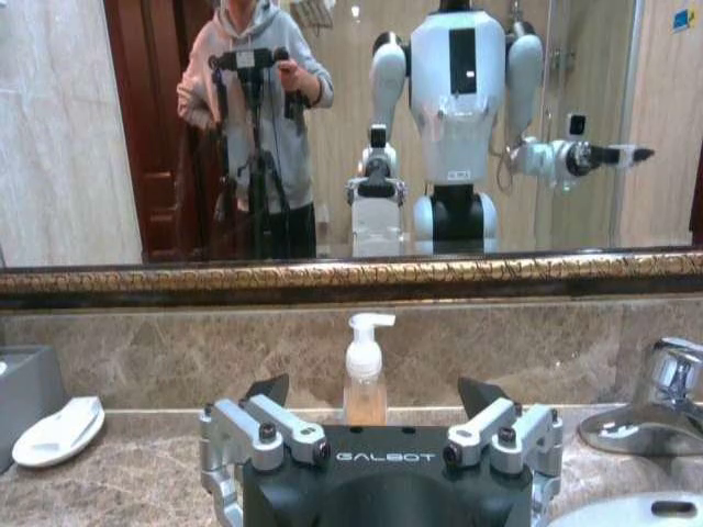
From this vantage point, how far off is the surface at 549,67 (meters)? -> Close to 2.465 m.
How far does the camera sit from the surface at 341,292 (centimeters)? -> 48.7 cm or so.
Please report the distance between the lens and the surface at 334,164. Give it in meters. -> Roughly 2.718 m from the viewpoint.
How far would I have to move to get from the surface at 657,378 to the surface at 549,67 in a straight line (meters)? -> Approximately 2.566 m.
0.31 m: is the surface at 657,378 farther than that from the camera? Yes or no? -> yes
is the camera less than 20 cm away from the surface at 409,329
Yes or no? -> no
